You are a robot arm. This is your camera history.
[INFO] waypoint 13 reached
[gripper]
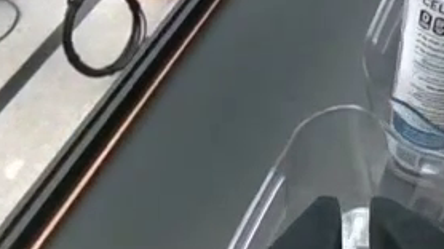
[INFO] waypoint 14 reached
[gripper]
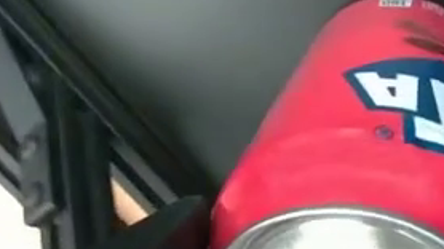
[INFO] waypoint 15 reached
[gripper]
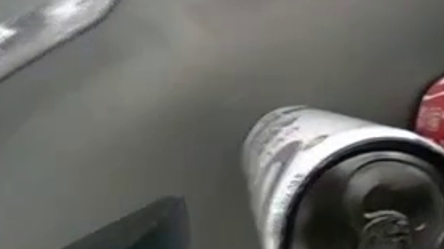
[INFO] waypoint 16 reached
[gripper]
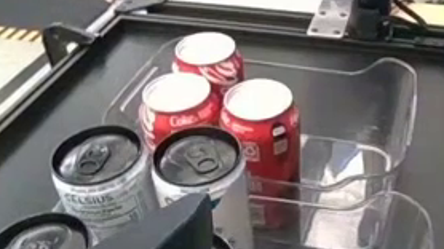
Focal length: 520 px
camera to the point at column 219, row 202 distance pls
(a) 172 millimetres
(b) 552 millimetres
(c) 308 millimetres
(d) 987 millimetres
c
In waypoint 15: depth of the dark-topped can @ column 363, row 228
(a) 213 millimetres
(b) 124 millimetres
b
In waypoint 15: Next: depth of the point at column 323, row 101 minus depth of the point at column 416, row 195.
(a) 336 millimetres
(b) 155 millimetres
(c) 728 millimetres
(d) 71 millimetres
b
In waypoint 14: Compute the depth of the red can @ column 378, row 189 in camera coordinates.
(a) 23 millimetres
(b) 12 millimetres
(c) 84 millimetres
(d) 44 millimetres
c
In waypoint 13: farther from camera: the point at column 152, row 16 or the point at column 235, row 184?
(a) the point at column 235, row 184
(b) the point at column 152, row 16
b
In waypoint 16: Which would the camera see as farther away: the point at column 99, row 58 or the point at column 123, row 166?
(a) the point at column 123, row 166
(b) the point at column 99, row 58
b
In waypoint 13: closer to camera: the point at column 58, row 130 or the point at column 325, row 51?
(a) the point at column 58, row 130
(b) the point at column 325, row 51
b
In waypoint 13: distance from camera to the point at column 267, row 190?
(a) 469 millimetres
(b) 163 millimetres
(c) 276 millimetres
c
